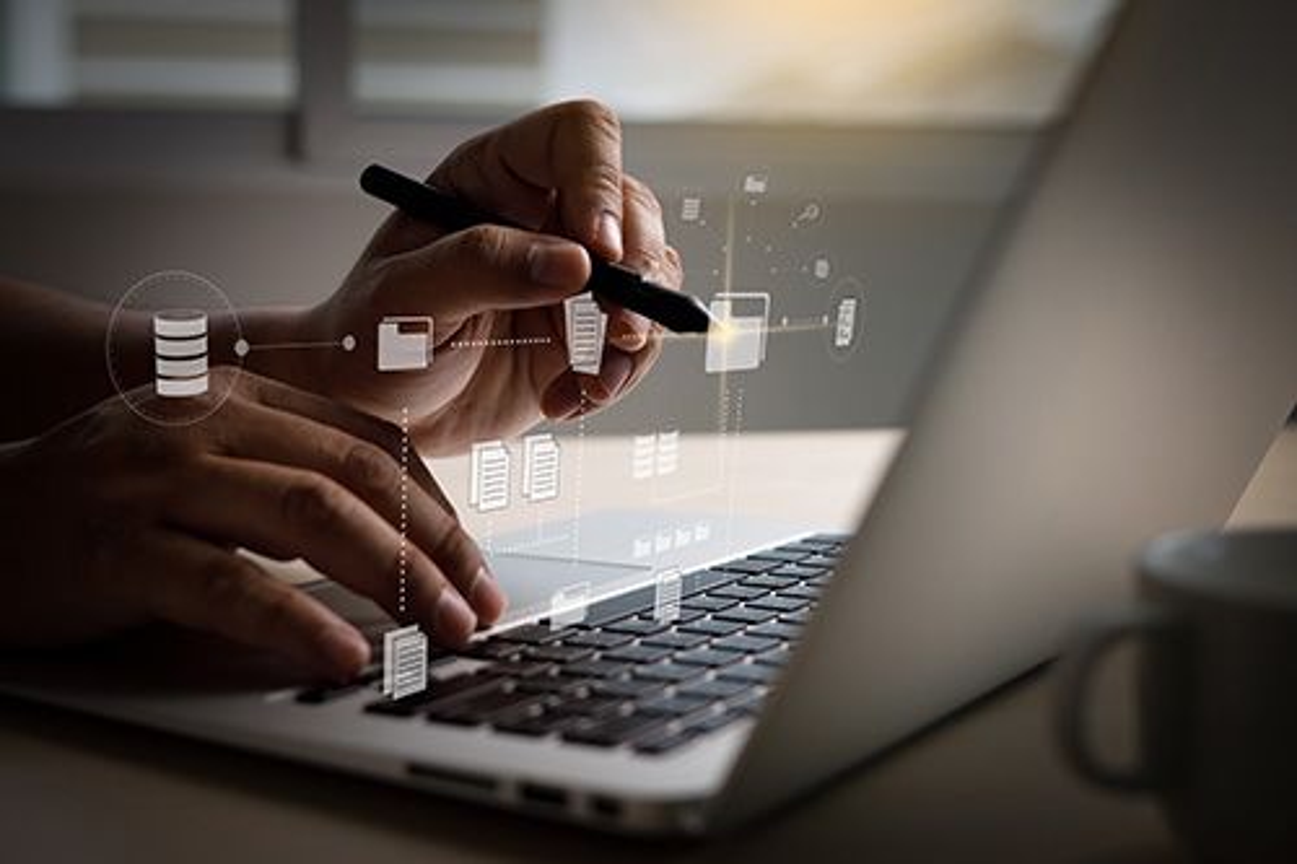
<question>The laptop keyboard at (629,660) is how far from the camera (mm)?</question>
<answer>980 mm.</answer>
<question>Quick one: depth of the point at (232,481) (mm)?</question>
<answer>927 mm.</answer>
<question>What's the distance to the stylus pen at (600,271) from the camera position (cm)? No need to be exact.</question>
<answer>108 cm.</answer>
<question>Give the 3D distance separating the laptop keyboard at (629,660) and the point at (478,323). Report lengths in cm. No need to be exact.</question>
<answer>15 cm.</answer>
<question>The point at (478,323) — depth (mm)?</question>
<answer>1014 mm.</answer>
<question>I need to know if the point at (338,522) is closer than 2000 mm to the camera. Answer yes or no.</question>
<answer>Yes.</answer>
